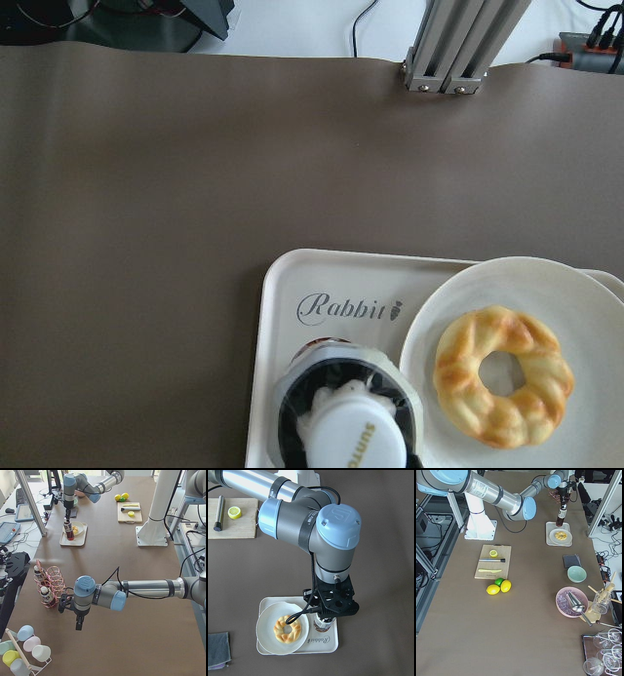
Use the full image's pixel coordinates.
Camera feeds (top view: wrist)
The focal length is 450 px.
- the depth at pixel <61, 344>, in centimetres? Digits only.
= 38
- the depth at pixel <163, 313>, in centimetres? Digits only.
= 38
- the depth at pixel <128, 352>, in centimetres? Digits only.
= 38
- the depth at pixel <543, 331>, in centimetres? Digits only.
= 34
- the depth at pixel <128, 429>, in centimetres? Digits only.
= 36
